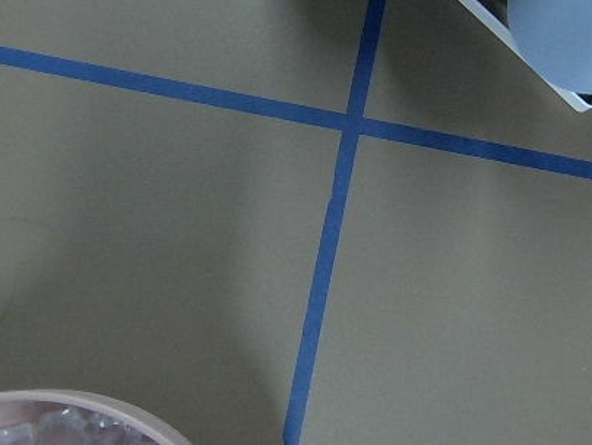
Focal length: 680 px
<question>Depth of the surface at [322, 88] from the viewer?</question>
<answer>38.8 centimeters</answer>
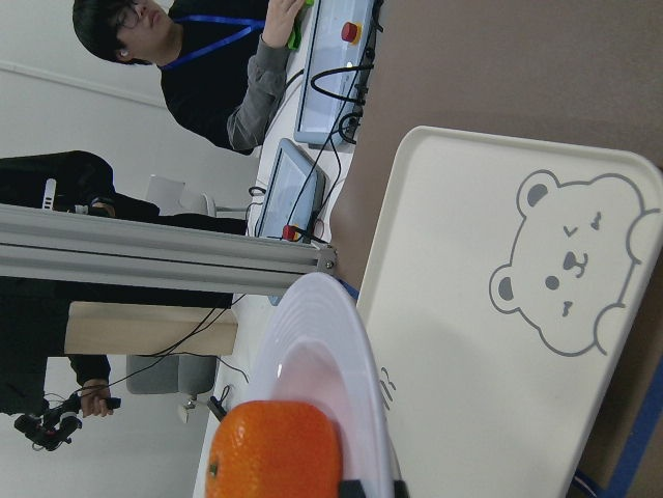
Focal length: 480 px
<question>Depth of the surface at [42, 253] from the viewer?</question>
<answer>43.6 centimeters</answer>
